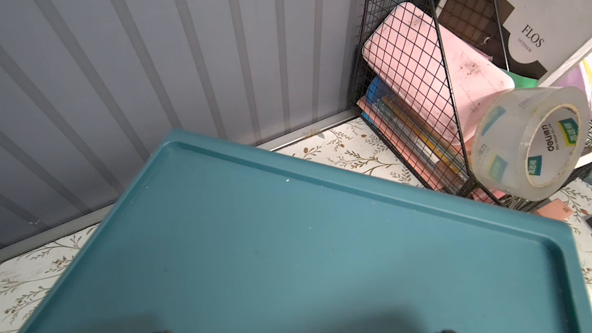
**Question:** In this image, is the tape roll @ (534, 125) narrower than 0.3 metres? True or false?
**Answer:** True.

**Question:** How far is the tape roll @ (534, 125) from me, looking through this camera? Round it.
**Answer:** 0.26 metres.

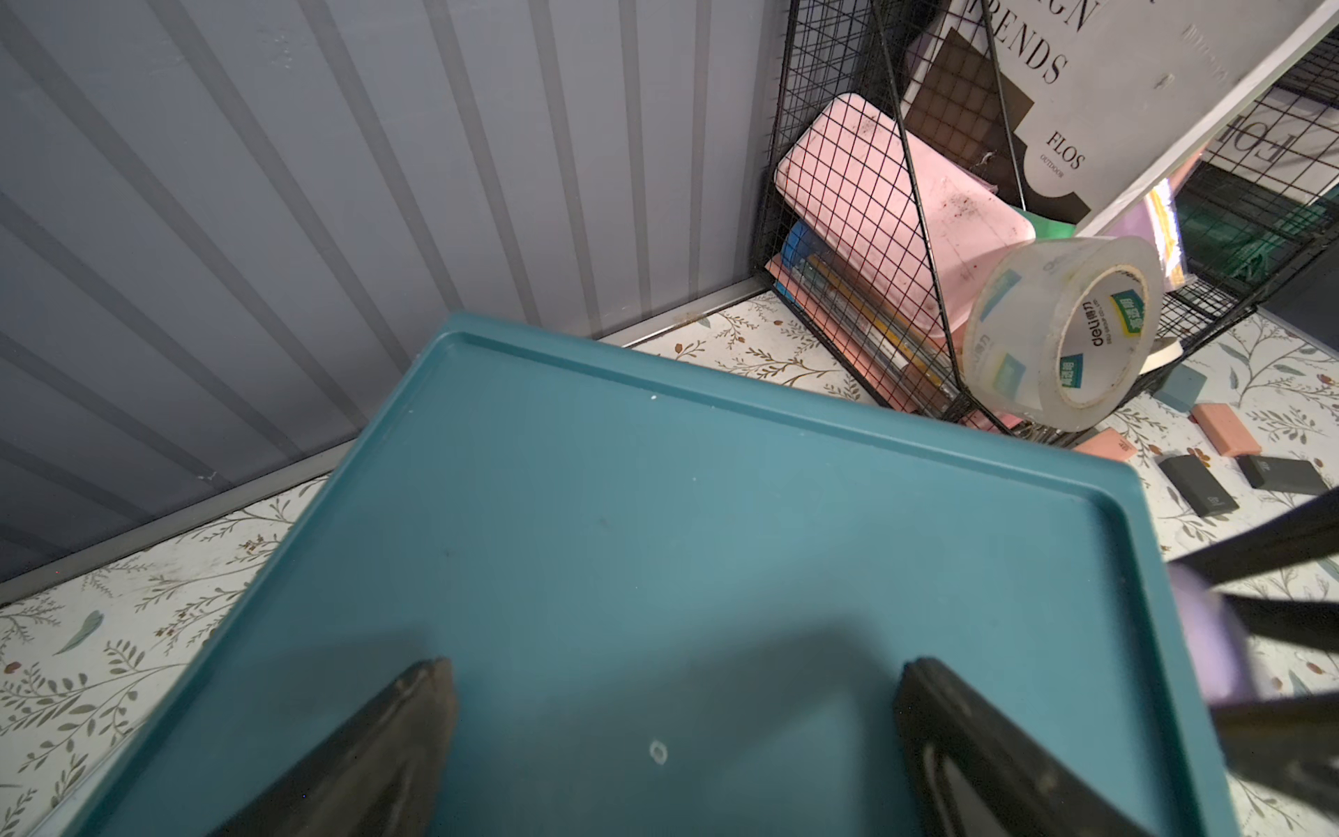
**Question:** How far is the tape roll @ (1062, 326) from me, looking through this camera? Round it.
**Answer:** 0.26 metres.

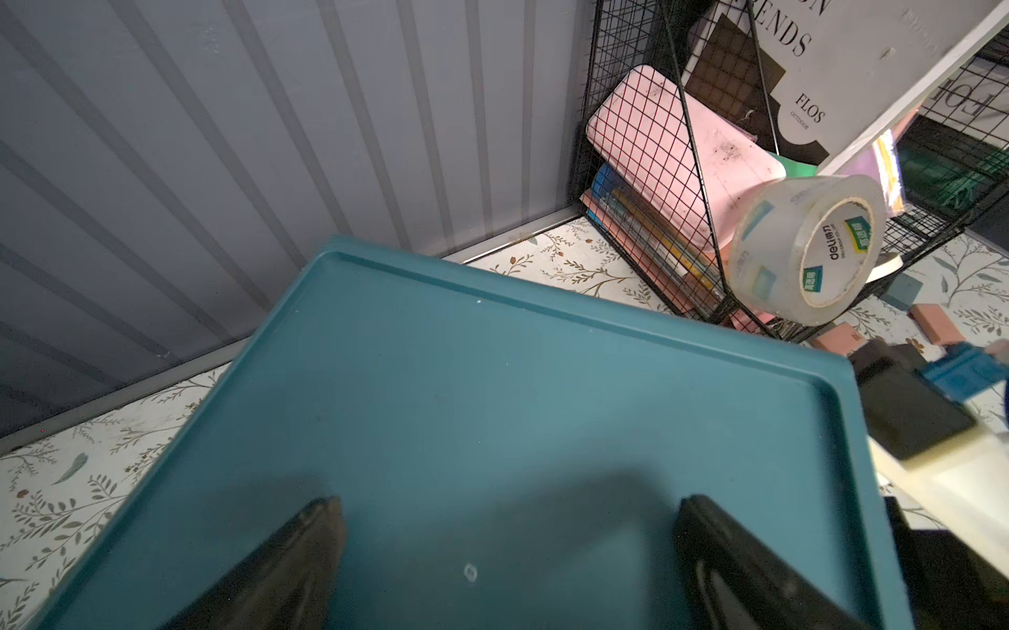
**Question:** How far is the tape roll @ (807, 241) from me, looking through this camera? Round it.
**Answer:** 0.25 metres.

